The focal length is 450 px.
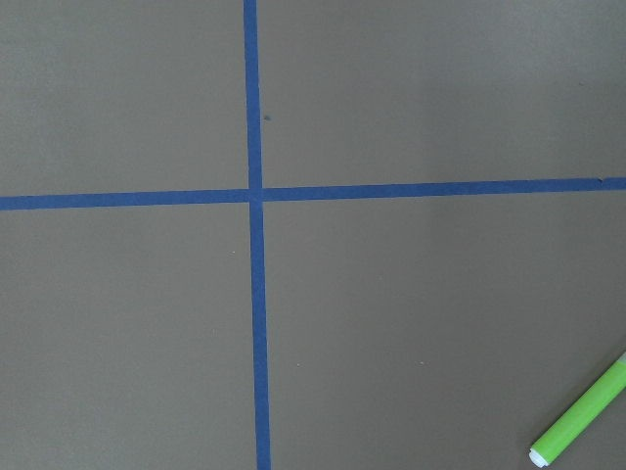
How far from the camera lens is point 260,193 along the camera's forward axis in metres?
0.344

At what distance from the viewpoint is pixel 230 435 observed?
33.3 cm

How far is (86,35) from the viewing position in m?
0.345

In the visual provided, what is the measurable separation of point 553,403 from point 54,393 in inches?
14.64

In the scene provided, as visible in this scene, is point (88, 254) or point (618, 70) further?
point (618, 70)

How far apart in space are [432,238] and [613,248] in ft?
0.472

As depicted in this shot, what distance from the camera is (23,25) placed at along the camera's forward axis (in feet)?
1.126

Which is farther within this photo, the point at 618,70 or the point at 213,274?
the point at 618,70

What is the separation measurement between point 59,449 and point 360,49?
0.374m

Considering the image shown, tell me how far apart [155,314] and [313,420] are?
5.55 inches

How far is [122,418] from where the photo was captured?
0.330m

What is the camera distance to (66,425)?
0.328 meters

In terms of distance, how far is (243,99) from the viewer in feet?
1.140

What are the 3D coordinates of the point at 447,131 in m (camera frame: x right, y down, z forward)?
(0.105, -0.082, 0.353)

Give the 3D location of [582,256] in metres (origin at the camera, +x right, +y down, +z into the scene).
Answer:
(0.209, 0.015, 0.352)

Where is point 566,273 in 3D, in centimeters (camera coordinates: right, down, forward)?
(19.6, 2.8, 35.1)

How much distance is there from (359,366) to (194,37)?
28.0 cm

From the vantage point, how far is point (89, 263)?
1.100 ft

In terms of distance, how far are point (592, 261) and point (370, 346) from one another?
0.608 ft

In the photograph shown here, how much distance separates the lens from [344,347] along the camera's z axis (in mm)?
340
